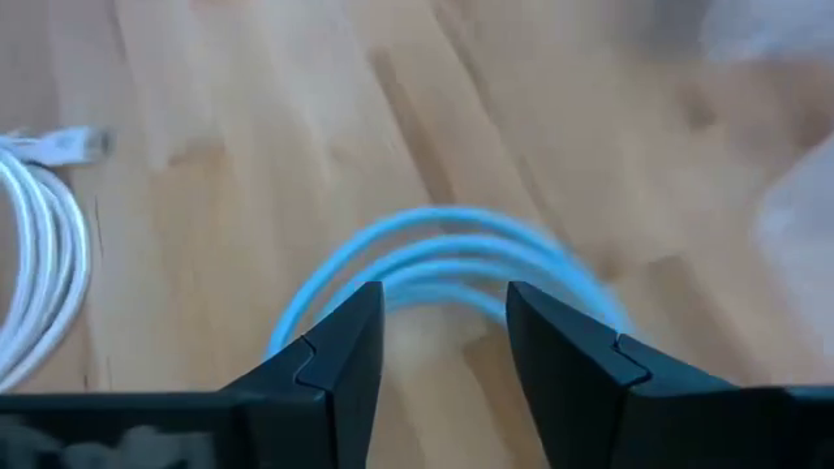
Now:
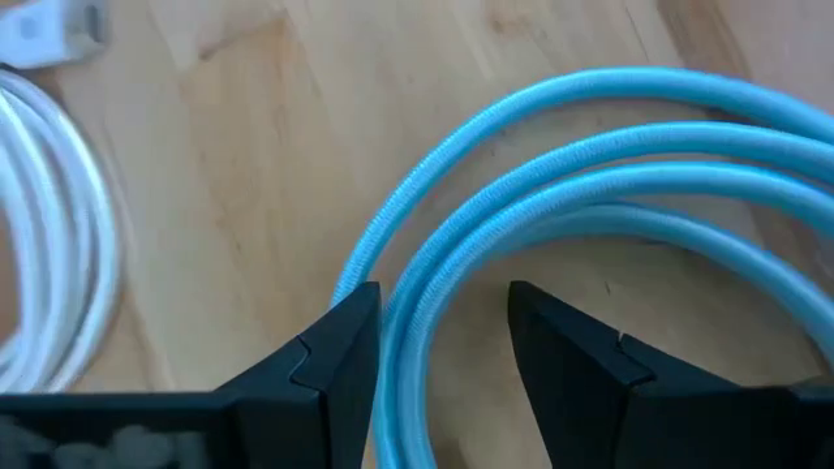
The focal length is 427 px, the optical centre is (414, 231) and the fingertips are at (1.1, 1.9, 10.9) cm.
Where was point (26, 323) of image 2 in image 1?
[7, 325]
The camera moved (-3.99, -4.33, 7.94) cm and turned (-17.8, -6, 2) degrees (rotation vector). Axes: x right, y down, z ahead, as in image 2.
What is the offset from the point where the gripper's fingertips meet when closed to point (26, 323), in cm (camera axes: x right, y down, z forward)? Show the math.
Match in image 1: (7, 325)
Lens distortion: small
With the camera's turn undone = (7, 325) rotated by (17.8, 6, -2) degrees = (93, 200)
Parallax in y = 200 - 323 = -123 px
Pixels from centre = 200 - 231 = -31 px
Depth = (focal length * move down - pixels from centre * move ahead) / parallax = (427 * (-4.33) - (-31) * 7.94) / (-123) = (-1848.91 - (-246.14)) / (-123) = -1602.77 / (-123) = 13.0 cm
Right of the camera ~ -12.0 cm
Down from the camera ~ 2.8 cm
Offset = (right, down, depth) - fingertips = (-12.0, 2.8, 13.0) - (1.1, 1.9, 10.9) = (-13.1, 0.9, 2.1) cm
Between the fingers? no
